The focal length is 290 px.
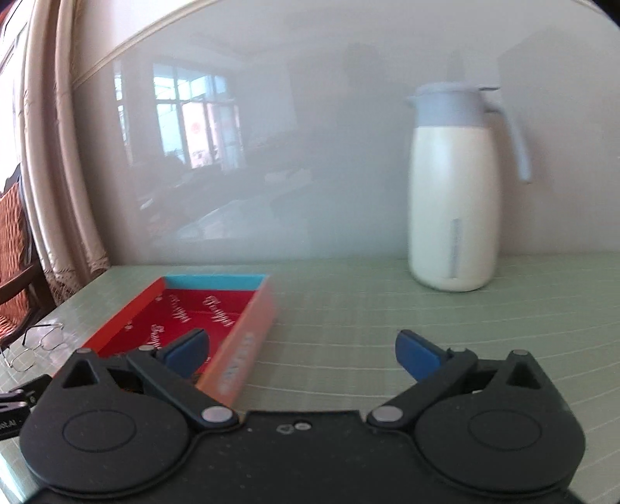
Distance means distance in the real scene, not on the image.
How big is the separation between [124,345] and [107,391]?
0.993ft

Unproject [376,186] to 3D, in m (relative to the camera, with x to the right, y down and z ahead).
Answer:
(0.117, -0.127, 0.450)

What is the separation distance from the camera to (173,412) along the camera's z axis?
5.5 centimetres

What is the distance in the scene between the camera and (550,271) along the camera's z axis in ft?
1.105

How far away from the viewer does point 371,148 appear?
42.7cm

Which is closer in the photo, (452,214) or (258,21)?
(452,214)

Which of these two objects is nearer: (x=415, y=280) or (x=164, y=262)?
(x=415, y=280)

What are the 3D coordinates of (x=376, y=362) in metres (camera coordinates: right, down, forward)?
(0.071, 0.096, 0.269)

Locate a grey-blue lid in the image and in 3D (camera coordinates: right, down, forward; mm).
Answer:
[449,106], at (170, -185, 272)

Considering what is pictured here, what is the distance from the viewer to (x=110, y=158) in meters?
0.565

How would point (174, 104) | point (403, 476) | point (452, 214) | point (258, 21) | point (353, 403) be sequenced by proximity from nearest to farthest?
point (403, 476) < point (353, 403) < point (452, 214) < point (258, 21) < point (174, 104)

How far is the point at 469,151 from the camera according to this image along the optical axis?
28.1 cm

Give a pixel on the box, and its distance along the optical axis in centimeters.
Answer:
(248, 349), 27.6 centimeters

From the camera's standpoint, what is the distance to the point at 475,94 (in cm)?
25.8

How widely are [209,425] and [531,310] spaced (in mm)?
379

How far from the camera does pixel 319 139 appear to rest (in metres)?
0.442

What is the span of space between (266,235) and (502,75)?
0.518m

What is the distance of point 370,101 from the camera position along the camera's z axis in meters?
0.395

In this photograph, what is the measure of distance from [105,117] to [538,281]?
943 millimetres
